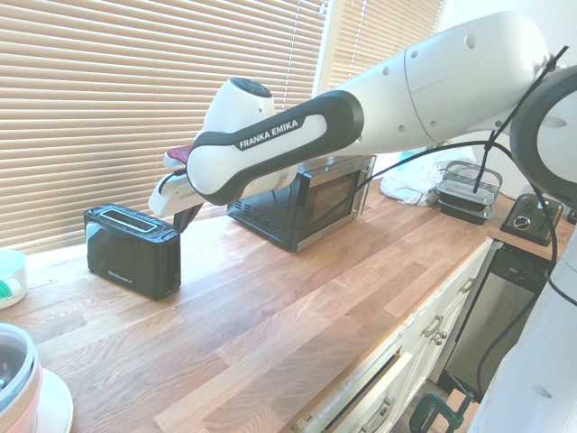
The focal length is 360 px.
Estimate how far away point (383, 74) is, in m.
0.374
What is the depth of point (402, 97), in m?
0.363
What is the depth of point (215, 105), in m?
0.545
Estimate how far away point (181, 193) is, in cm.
59.8
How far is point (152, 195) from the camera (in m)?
0.594
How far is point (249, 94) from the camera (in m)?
0.519
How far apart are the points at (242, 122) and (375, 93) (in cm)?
23.1
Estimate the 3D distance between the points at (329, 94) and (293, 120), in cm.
4.7
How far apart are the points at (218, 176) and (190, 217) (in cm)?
28.9
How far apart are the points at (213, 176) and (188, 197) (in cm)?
18.9
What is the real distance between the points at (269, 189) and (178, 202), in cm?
17.7
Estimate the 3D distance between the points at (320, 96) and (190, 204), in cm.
35.8
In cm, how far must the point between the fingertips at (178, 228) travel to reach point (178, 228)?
1.5
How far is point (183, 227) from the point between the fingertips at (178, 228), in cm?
2.0
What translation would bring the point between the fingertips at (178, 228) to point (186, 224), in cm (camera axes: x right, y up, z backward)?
1.9, 1.0, 1.6
